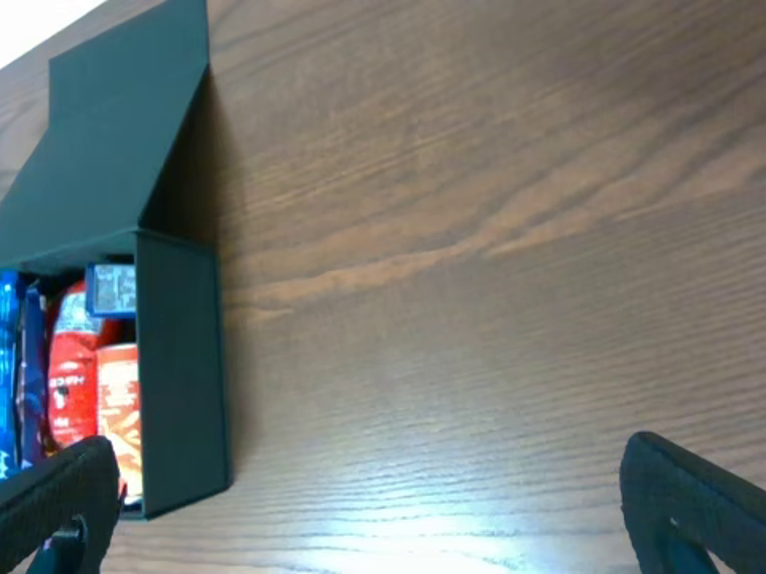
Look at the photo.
> The box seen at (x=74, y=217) is to the right of the end effector, true? Reply YES or NO.
NO.
> 21 cm forward along the gripper axis — would that still leave it short of the box? Reply YES or NO.
YES.
